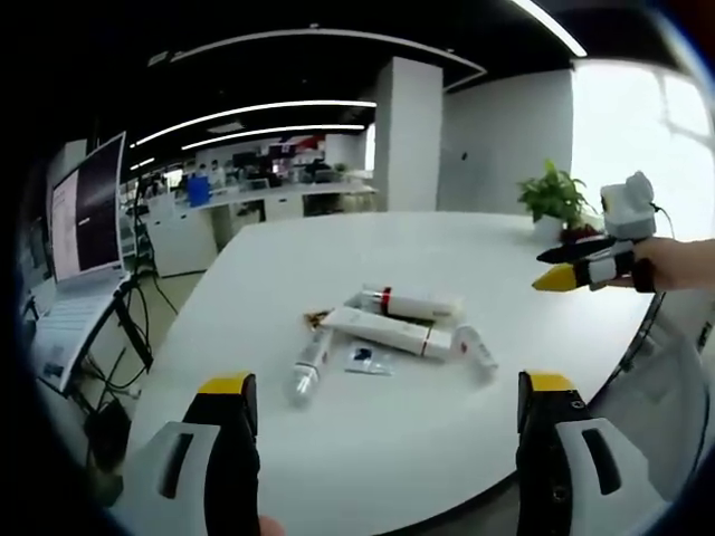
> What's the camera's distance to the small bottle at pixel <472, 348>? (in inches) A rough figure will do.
11 inches.
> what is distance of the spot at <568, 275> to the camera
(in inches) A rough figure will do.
It's roughly 7 inches from the lens.
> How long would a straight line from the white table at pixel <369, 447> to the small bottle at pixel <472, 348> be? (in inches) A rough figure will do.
approx 7 inches
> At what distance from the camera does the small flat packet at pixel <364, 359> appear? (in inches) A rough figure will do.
12 inches from the camera.
